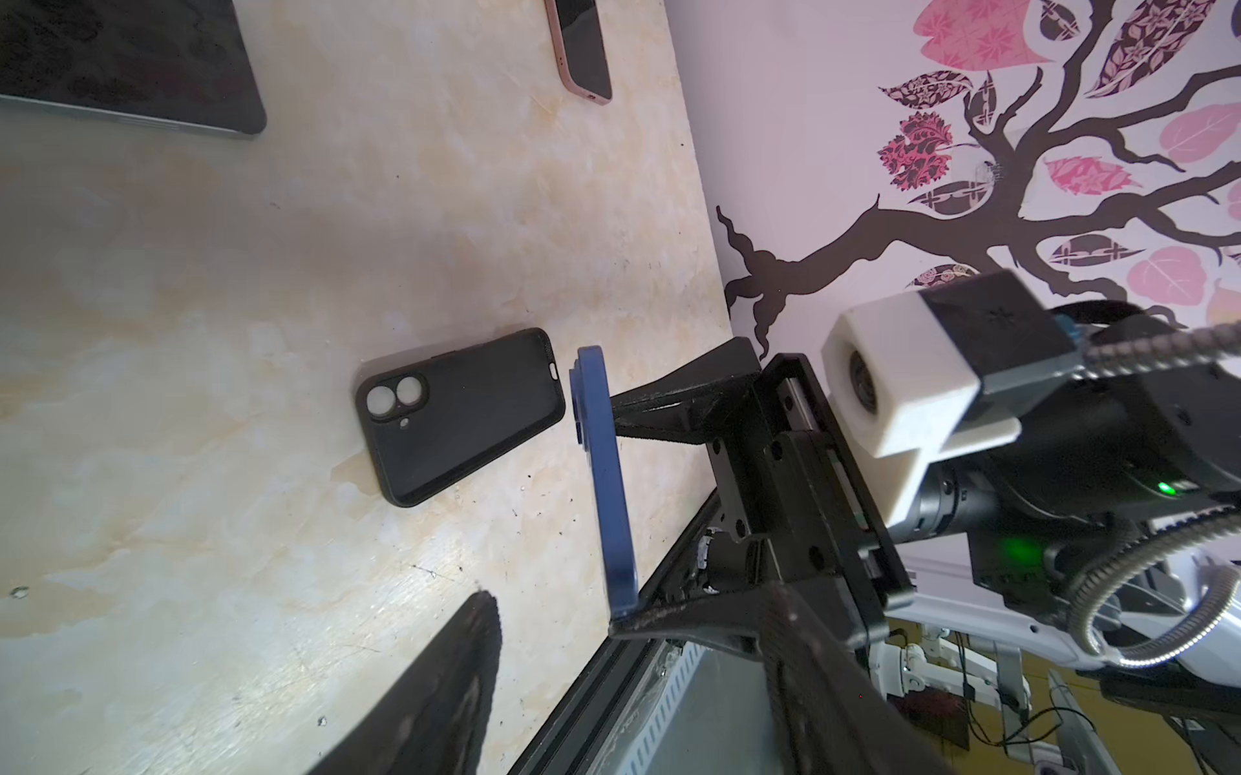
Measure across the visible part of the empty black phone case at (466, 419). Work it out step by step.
Actual span: about 7.6 cm
Endpoints: (445, 352), (482, 467)
Span in pixels = sqrt((482 - 445)^2 + (467 - 352)^2) = 121 px
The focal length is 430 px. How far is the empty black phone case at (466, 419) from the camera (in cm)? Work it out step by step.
Distance = focal length * actual span / span in pixels = 430 * 7.6 / 121 = 27.0 cm
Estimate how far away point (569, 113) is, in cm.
41.3
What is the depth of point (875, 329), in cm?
11.1
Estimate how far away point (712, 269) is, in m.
0.650
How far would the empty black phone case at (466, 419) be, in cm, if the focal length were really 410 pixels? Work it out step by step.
Distance = focal length * actual span / span in pixels = 410 * 7.6 / 121 = 25.8 cm
